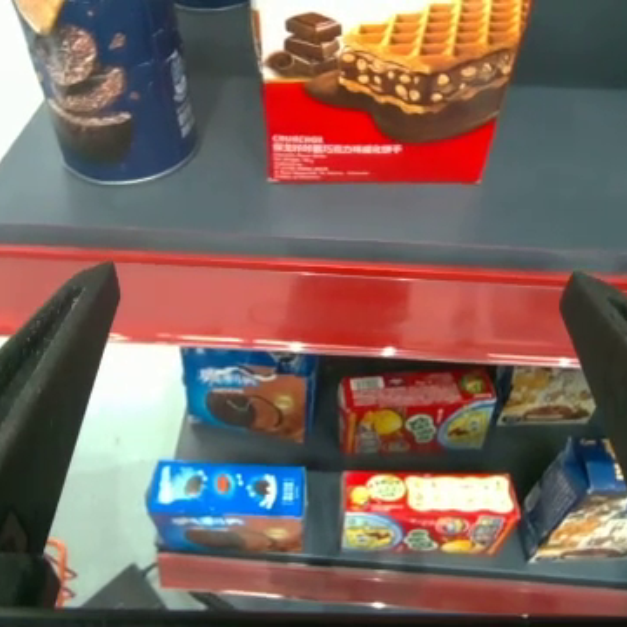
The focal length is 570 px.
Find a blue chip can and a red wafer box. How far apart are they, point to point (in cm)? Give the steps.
Blue chip can: at (114, 87), depth ≈ 22.7 cm
Red wafer box: at (391, 87), depth ≈ 22.2 cm
Gap in the image plane ≈ 11.0 cm
Depth gap = 22.7 − 22.2 = 0.5 cm
Total distance = √(gap in the image plane² + depth gap²) = √(11.0² + 0.5²) = 11.0 cm
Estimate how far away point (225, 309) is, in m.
0.241
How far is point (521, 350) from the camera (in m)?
0.240
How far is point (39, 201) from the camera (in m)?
0.252
